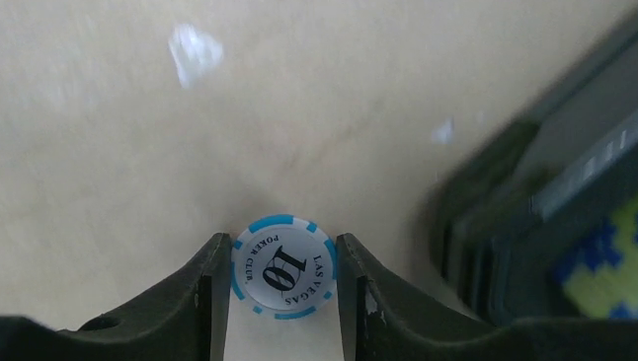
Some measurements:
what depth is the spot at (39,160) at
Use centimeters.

14.0

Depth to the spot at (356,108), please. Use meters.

0.142

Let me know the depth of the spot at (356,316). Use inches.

3.8

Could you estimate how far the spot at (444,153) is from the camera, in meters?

0.147

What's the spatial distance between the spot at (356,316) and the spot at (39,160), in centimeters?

11.9

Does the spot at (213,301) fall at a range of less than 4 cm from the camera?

No

